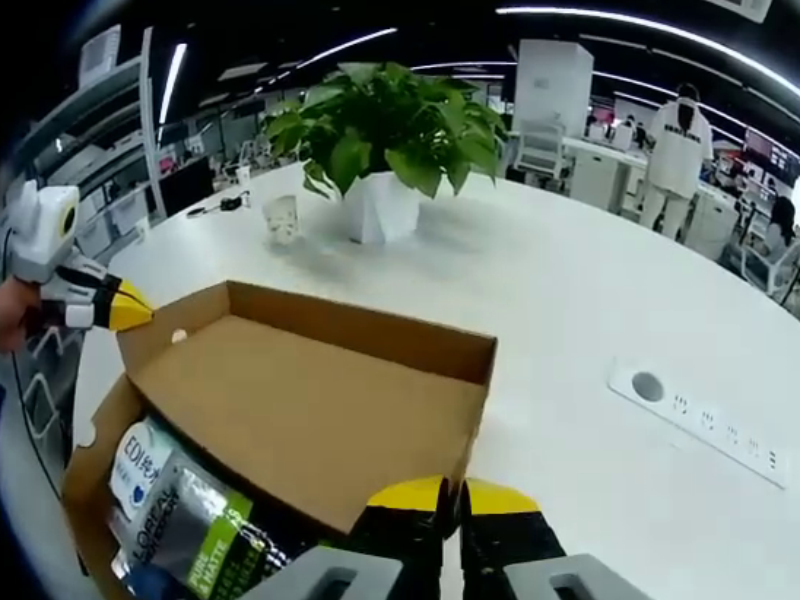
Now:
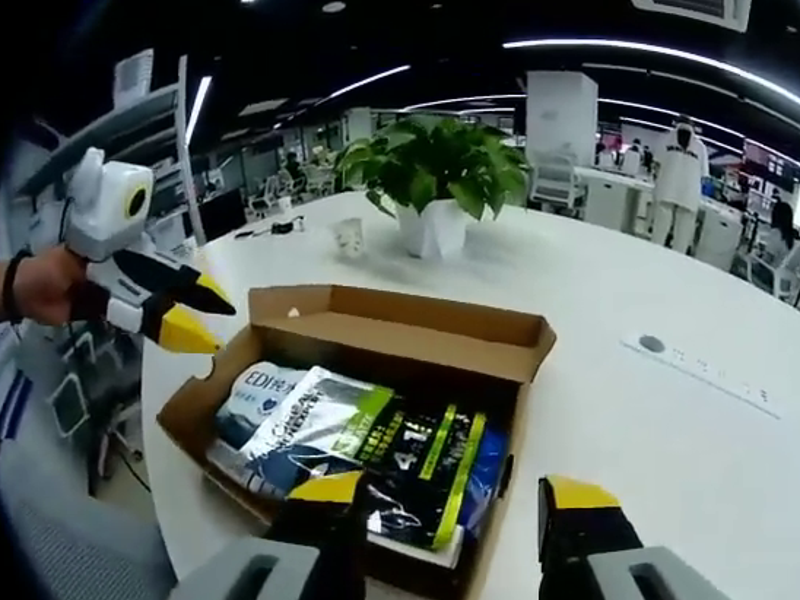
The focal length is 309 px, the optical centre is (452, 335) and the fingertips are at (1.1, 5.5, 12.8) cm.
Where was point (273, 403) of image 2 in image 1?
[141, 494]
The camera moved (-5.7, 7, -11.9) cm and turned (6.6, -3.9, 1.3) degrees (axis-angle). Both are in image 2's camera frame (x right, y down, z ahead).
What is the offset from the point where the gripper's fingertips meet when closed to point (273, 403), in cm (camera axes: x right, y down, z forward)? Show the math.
In image 1: (141, 494)
Lens distortion: too large to triangulate
Estimated depth: about 22.7 cm
Right of the camera: about -15.2 cm
Down from the camera: about 5.8 cm
Offset = (right, down, depth) - fingertips = (-15.2, 5.8, 22.7) - (1.1, 5.5, 12.8) = (-16.3, 0.3, 9.9) cm
Between the fingers? no
